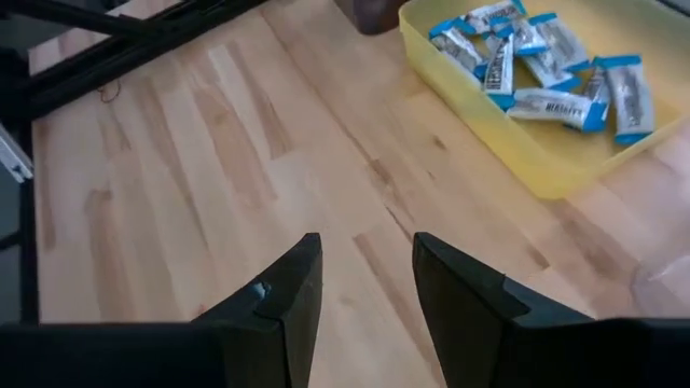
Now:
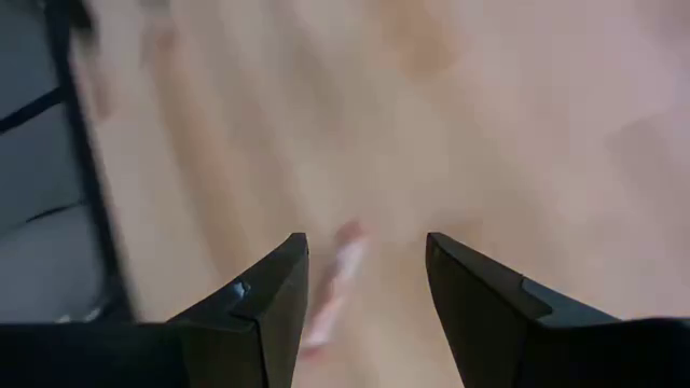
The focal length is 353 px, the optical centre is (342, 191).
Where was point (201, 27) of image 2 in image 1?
[138, 179]
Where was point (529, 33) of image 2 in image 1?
[327, 175]
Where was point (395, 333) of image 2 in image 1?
hidden
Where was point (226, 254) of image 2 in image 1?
hidden
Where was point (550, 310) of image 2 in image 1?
on the gripper
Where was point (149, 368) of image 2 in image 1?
on the gripper
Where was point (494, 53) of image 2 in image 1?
[307, 187]
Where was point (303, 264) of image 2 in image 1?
on the gripper
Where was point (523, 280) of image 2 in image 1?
on the gripper
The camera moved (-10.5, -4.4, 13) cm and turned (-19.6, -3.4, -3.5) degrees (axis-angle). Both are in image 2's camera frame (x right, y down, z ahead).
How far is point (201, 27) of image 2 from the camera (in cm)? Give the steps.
In image 1: (138, 179)
Lens distortion: small
Without the rotation = (138, 179) rotated by (19.6, 3.4, 3.5) degrees = (155, 41)
Disparity in x = 155 - 201 = -46 px
Pixels from centre = 155 - 342 = -187 px
Depth = (focal length · move right - pixels from centre · move ahead) / disparity = (353 · (-10.5) - (-187) · 13) / (-46) = (-3706.5 - (-2431)) / (-46) = -1275.5 / (-46) = 27.7 cm
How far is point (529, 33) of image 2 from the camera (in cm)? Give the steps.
In image 1: (327, 175)
Lens distortion: small
Without the rotation = (327, 175) rotated by (19.6, 3.4, 3.5) degrees = (353, 47)
Disparity in x = 353 - 529 = -176 px
Pixels from centre = 353 - 342 = 11 px
Depth = (focal length · move right - pixels from centre · move ahead) / disparity = (353 · (-10.5) - 11 · 13) / (-176) = (-3706.5 - 143) / (-176) = -3849.5 / (-176) = 21.9 cm
